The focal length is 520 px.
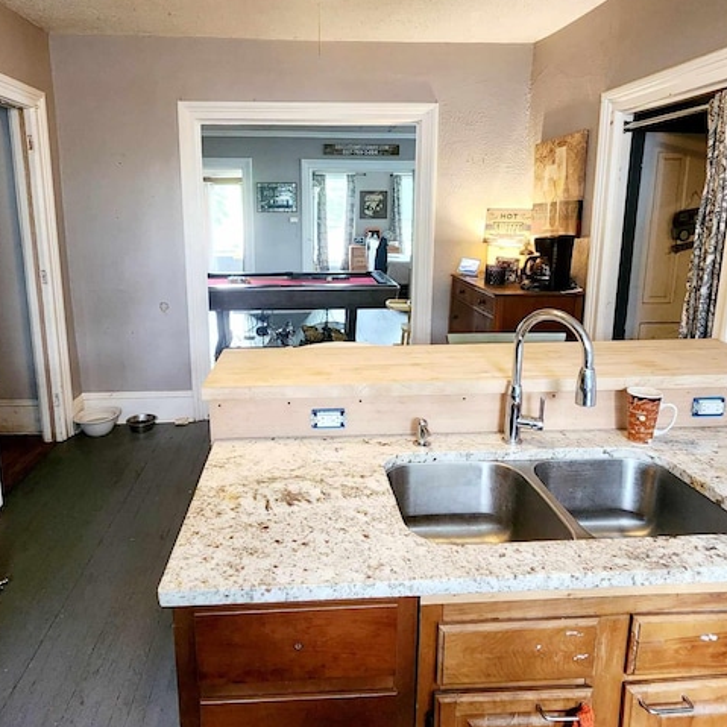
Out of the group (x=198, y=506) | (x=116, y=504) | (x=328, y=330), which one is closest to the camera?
(x=198, y=506)

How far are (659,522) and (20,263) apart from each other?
11.7 ft

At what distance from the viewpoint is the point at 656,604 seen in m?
1.06

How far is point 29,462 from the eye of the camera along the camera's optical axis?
3053 mm

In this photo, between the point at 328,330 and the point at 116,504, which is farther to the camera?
the point at 328,330

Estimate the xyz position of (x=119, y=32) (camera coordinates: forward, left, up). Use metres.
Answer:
(2.98, 1.51, 2.04)

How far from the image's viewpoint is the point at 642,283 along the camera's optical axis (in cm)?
304

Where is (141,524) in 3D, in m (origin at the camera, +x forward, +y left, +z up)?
(2.55, 1.08, -0.77)

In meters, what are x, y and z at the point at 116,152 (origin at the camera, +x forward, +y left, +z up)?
(3.22, 1.62, 1.38)

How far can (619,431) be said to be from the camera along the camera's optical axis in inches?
62.2

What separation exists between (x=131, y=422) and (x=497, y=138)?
3152 mm

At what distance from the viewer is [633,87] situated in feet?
8.20

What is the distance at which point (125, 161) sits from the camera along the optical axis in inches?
127

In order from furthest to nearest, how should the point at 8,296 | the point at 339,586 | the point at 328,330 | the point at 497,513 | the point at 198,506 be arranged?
the point at 328,330 > the point at 8,296 > the point at 497,513 > the point at 198,506 > the point at 339,586

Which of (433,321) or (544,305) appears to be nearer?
(544,305)

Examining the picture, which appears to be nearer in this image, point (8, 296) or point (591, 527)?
point (591, 527)

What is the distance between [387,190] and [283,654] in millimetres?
7815

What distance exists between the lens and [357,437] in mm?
1490

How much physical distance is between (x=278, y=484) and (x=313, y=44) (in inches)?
119

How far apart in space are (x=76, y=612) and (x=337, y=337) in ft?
11.9

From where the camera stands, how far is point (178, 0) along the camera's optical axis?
253 cm

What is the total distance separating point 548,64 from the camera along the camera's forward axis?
3.20m

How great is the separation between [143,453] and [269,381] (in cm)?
218
